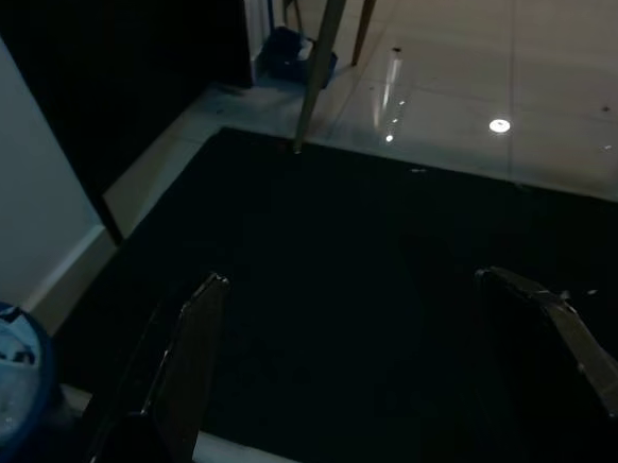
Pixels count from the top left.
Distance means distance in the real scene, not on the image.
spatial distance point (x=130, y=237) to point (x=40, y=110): 39.4 cm.
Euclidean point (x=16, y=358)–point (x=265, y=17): 134.6 cm.
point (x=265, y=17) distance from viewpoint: 155.4 cm.
